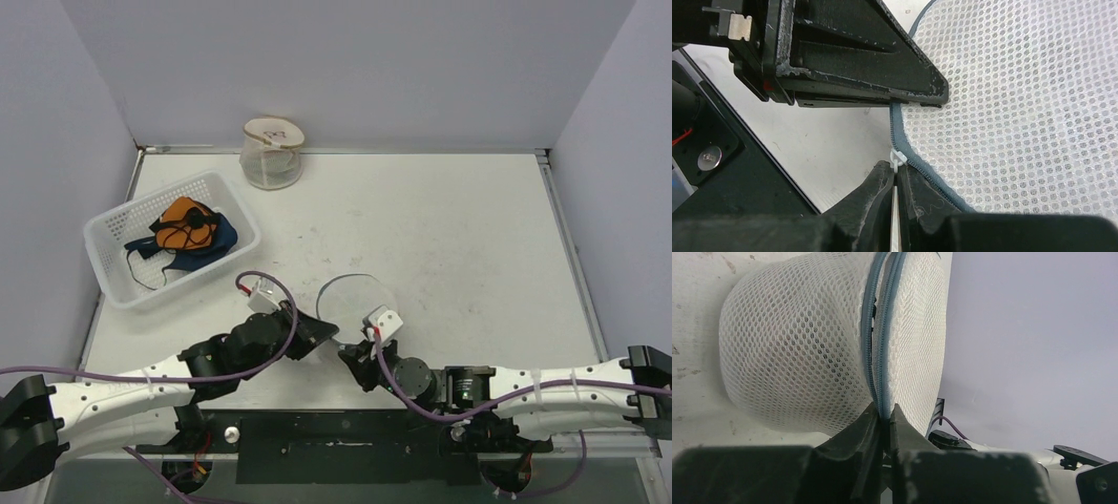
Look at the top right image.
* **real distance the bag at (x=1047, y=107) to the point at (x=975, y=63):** 4.2 centimeters
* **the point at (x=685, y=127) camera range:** 34.7 centimeters
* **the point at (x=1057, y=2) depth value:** 15.5 centimeters
